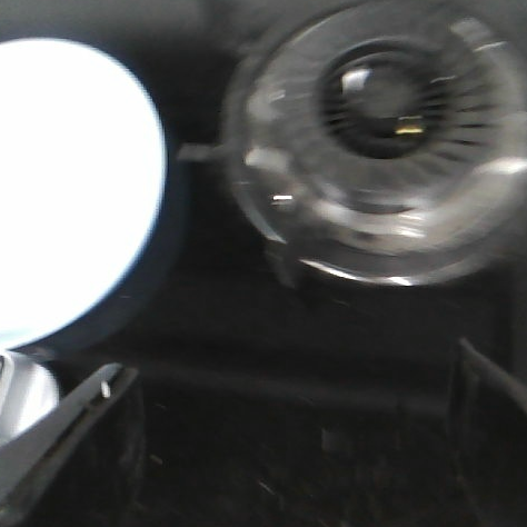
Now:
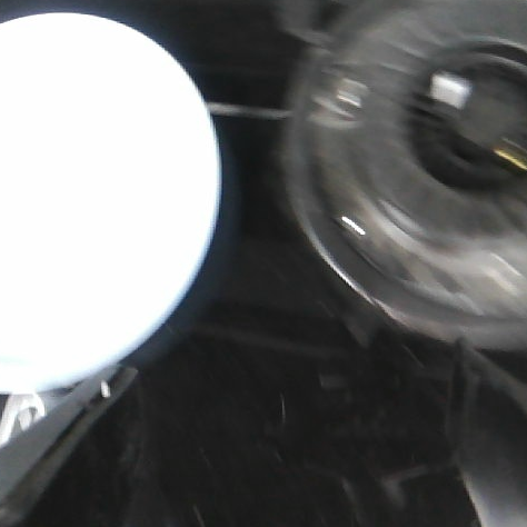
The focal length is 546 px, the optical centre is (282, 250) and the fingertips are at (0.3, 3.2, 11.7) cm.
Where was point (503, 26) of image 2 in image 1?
[378, 30]
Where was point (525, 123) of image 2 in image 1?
[416, 94]
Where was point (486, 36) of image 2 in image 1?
[368, 39]
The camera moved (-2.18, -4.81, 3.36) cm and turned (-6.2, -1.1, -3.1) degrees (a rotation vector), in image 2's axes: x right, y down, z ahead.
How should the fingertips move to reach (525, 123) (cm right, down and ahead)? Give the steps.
In image 1: (416, 94)
Lens distortion: small
Corrected for the turn = (416, 94) rotated by (6.2, 1.1, 3.1) degrees = (443, 35)
Disparity in y = 35 - 123 = -88 px
Pixels from centre = 35 - 250 = -215 px
Depth = (focal length * move down - pixels from centre * move ahead) / disparity = (546 * (-4.81) - (-215) * 3.36) / (-88) = (-2626.26 - (-722.4)) / (-88) = -1903.86 / (-88) = 21.6 cm
Right of the camera = (x - centre x) * depth / focal length = (525 - 282) * 21.6 / 546 = 9.6 cm
Down from the camera = (y - centre y) * depth / focal length = (123 - 250) * 21.6 / 546 = -5.0 cm
Offset = (right, down, depth) - fingertips = (9.6, -5.0, 21.6) - (0.3, 3.2, 11.7) = (9.3, -8.2, 9.9) cm
Between the fingers? no
